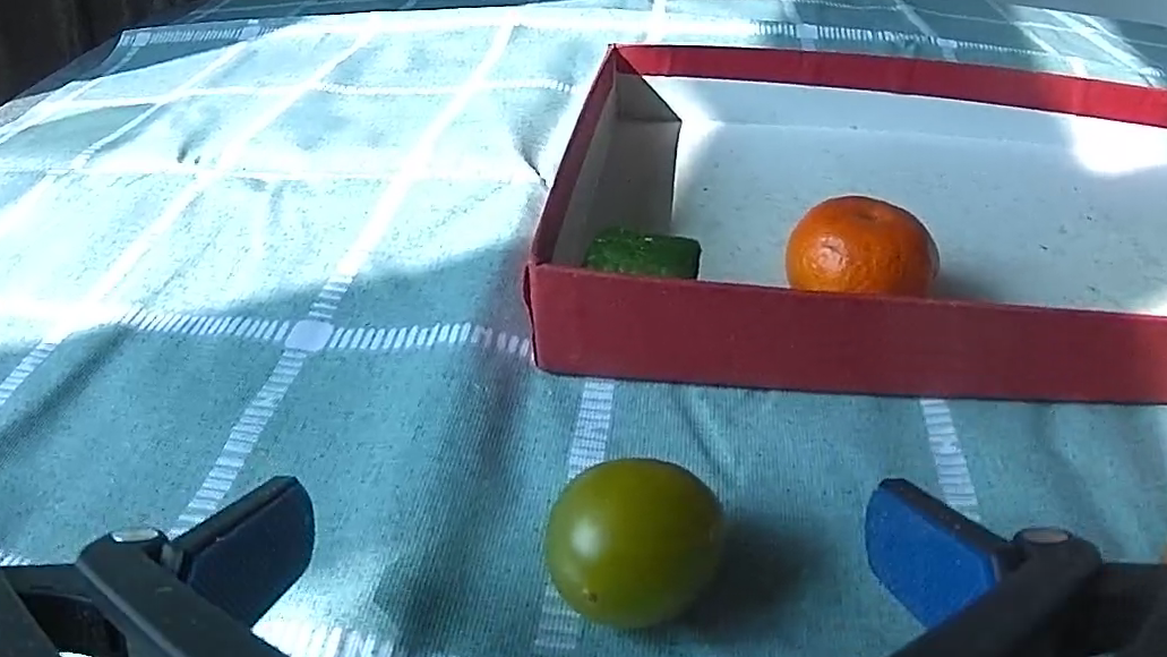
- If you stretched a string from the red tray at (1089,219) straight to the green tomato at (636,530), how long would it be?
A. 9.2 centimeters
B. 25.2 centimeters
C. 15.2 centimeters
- B
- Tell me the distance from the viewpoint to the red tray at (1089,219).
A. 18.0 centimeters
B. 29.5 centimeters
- B
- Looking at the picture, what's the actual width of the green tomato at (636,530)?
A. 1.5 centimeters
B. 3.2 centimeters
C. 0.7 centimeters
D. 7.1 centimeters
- B
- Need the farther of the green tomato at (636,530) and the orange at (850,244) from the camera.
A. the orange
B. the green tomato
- A
